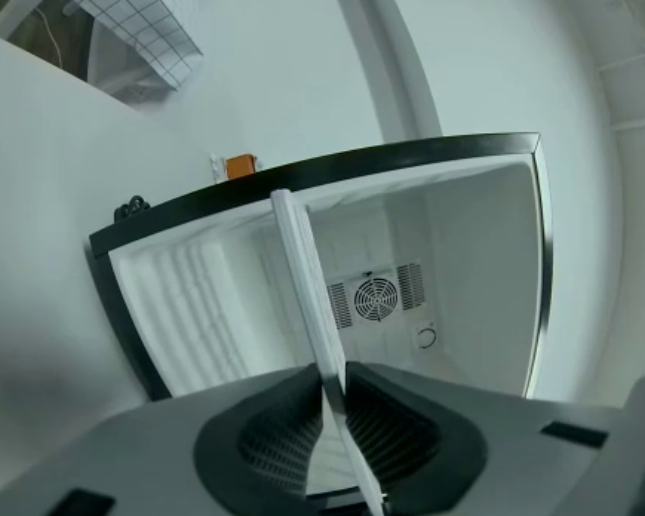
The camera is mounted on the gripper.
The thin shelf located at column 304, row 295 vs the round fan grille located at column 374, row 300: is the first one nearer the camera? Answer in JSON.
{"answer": true}
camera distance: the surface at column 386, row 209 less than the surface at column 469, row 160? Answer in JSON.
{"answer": false}
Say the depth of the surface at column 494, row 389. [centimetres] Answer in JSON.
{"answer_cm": 28.3}
